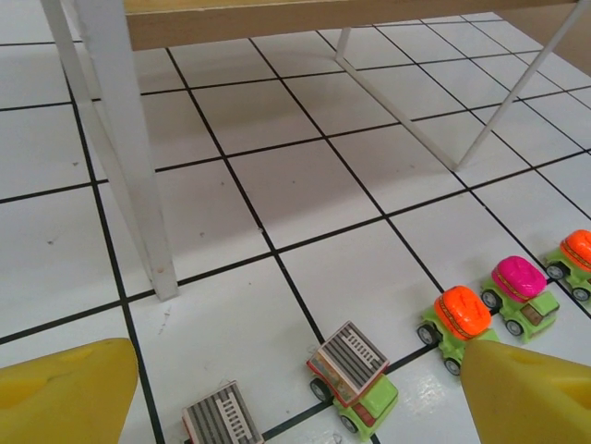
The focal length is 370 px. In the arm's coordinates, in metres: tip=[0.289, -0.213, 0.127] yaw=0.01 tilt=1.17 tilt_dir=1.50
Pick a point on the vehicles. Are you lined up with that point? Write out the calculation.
Vehicles: pixel (460, 314)
Going straight down, the gripper lands at: (260, 425)
Offset right in the image ≈ 0.112 m
Offset up in the image ≈ 0.062 m
Image right, in the arm's axes = (cos(yaw), sin(yaw)) = (cos(0.01), sin(0.01)) = (1.000, 0.010)
Image up, in the arm's axes = (-sin(yaw), cos(yaw)) = (-0.010, 1.000)
Move = offset right * image right + offset up * image up = 0.112 * (1.000, 0.010) + 0.062 * (-0.010, 1.000) = (0.111, 0.063) m
Target = tip + move = (0.289, -0.213) + (0.111, 0.063) = (0.400, -0.150) m
Length of the move = sqrt(0.111^2 + 0.063^2) = 0.128 m
Lined up (within 0.02 m)? 0.128 >= 0.02, so no
